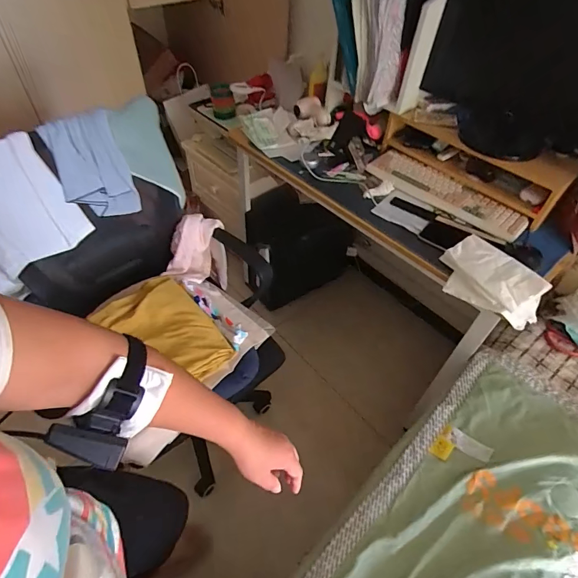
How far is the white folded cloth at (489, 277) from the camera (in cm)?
80.4
